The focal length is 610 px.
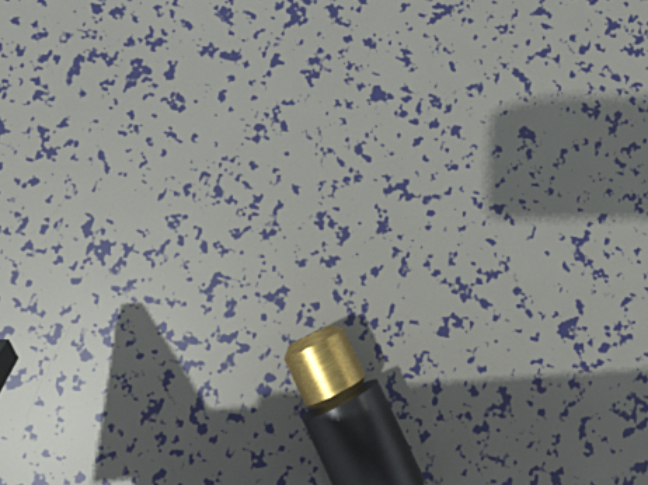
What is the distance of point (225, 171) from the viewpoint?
0.136 metres

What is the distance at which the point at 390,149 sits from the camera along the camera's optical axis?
5.34 inches

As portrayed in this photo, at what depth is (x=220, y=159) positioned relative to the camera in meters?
0.136

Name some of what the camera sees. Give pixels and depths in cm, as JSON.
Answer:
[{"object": "plug", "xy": [358, 439], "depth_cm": 11.3}]

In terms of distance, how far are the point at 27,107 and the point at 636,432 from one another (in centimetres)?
15.0

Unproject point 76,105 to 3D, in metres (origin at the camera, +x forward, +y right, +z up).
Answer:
(0.138, -0.054, 0.030)

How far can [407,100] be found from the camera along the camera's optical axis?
13.7 cm

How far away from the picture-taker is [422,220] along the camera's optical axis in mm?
134

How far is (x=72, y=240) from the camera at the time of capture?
0.134 metres

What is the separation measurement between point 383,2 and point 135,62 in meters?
0.058

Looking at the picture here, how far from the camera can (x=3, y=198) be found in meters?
0.136

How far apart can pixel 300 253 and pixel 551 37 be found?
77 mm

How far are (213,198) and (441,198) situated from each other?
50mm

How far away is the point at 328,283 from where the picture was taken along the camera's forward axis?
0.133 m

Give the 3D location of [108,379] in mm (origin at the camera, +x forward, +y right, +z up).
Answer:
(131, -45, -28)
